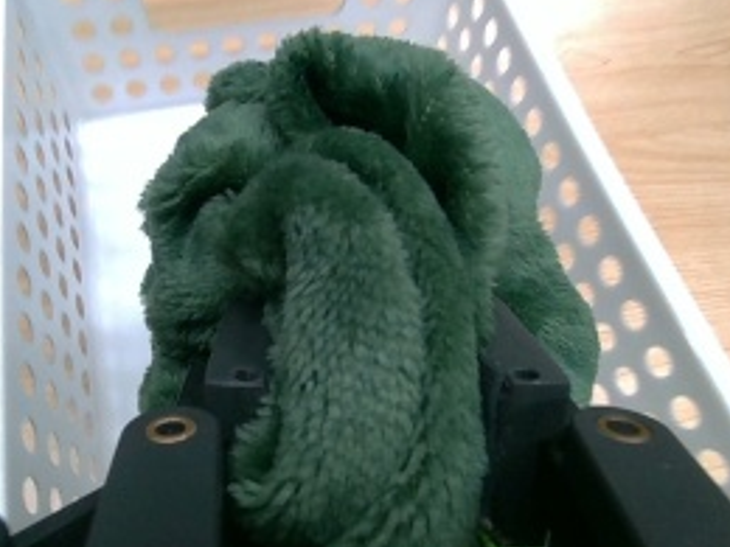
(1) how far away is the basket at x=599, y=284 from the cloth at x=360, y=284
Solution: About 13.4 centimeters
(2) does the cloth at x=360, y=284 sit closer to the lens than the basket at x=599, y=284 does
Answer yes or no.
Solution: Yes
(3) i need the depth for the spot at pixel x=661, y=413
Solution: About 17.0 centimeters
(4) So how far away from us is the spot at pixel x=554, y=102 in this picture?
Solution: About 19.5 centimeters
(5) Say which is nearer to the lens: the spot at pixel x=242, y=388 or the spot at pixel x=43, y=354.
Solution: The spot at pixel x=242, y=388
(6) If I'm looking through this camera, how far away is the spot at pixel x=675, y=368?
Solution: About 16.4 centimeters
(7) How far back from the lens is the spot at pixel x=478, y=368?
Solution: About 7.9 centimeters
